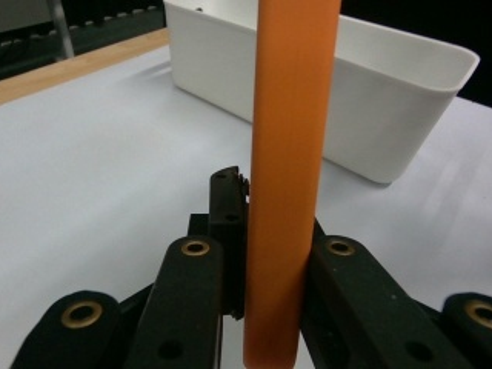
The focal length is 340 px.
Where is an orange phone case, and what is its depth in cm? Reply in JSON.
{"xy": [297, 23], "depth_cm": 5.7}
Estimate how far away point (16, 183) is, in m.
0.268
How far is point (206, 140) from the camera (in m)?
0.321
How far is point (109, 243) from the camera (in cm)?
23.1
